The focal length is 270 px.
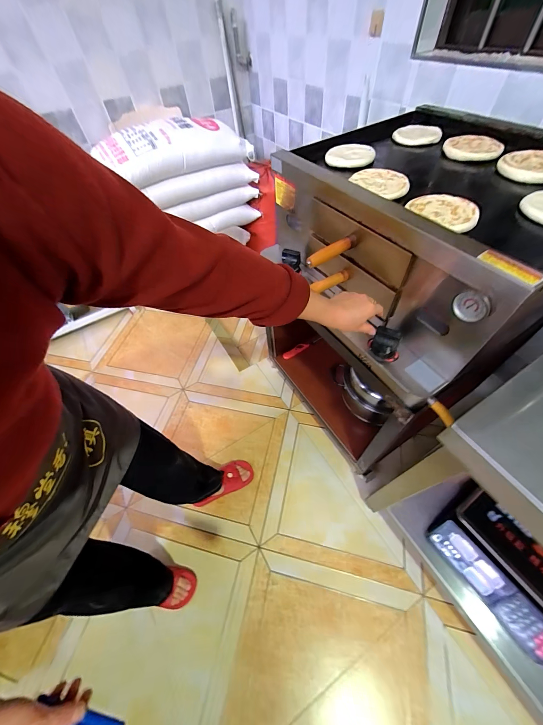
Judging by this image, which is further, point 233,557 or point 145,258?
point 233,557

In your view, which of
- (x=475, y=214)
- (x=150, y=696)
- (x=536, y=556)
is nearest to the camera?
(x=475, y=214)

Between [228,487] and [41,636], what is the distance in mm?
765

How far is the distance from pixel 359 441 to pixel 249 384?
1.892 feet

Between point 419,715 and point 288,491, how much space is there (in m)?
0.64

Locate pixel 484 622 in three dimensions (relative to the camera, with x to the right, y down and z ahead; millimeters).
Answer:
(556, 679, 701)

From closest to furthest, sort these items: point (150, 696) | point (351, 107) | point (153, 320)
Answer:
point (150, 696) → point (351, 107) → point (153, 320)

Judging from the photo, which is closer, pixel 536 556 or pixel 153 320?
pixel 536 556

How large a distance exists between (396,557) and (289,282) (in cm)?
101.1

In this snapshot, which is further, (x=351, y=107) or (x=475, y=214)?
(x=351, y=107)

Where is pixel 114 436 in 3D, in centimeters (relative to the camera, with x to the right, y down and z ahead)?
(-31.5, 14.9, 53.8)

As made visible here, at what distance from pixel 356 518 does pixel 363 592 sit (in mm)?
208

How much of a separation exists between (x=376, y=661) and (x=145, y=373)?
55.74 inches

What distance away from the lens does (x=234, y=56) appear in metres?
1.40

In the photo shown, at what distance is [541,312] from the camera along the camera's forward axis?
0.64 metres

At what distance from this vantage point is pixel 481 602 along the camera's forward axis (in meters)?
0.71

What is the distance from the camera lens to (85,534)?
51.2cm

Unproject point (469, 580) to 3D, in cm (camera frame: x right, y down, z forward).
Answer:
(53.0, 58.5, 72.0)

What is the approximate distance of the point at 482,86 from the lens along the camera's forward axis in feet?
2.60

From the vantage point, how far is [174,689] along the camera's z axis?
2.612 feet

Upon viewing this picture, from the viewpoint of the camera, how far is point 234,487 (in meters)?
1.05

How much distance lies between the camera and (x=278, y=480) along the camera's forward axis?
1072mm

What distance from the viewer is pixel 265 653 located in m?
0.81
